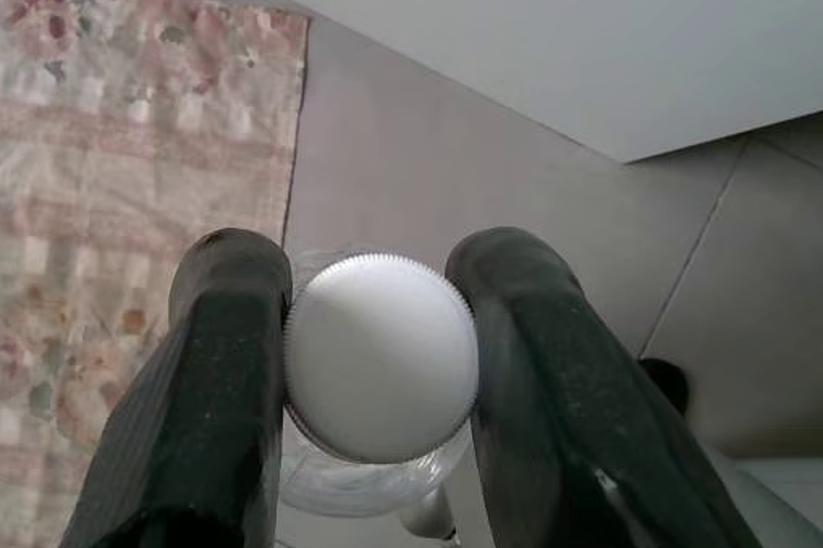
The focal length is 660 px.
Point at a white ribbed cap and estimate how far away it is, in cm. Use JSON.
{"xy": [380, 337], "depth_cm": 8.2}
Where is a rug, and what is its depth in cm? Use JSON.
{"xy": [97, 123], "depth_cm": 66.3}
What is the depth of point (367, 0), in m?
0.570
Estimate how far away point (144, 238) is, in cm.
66.3
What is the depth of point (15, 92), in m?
0.664
